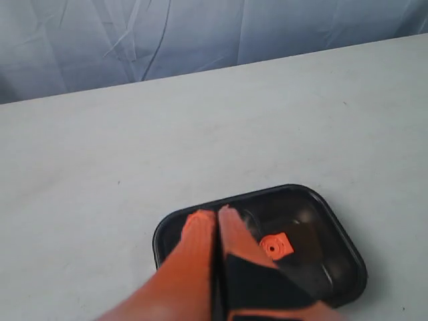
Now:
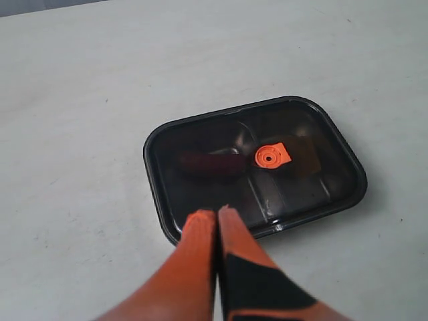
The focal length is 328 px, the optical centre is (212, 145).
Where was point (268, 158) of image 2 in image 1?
[271, 248]
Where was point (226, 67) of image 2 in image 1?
[231, 149]
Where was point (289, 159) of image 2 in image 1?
[291, 250]
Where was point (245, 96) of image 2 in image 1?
[248, 177]
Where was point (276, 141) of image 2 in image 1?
[279, 231]
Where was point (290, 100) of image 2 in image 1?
[291, 189]
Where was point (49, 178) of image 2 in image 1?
[62, 262]
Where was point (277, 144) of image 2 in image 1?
[279, 233]
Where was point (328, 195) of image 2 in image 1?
[331, 283]
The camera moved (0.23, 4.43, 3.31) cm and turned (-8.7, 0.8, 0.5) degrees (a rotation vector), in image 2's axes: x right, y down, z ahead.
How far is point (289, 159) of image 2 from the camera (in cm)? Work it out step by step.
Match in image 1: (291, 250)
Lens distortion: small
Without the rotation = (291, 250) rotated by (8.7, -0.8, -0.5) degrees = (284, 196)
Shift in y = 196 - 159 = 37 px
Pixels from centre = 196 - 145 = 51 px
Depth = (focal length · move down - pixels from centre · move ahead) / shift = (328 · 4.43 - 51 · 3.31) / 37 = (1453.04 - 168.81) / 37 = 1284.23 / 37 = 34.7 cm
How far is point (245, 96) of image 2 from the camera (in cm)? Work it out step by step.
Match in image 1: (248, 177)
Lens distortion: small
Without the rotation = (248, 177) rotated by (8.7, -0.8, -0.5) degrees = (243, 127)
Shift in y = 127 - 96 = 31 px
Pixels from centre = 127 - 145 = -18 px
Depth = (focal length · move down - pixels from centre · move ahead) / shift = (328 · 4.43 - (-18) · 3.31) / 31 = (1453.04 - (-59.58)) / 31 = 1512.62 / 31 = 48.8 cm
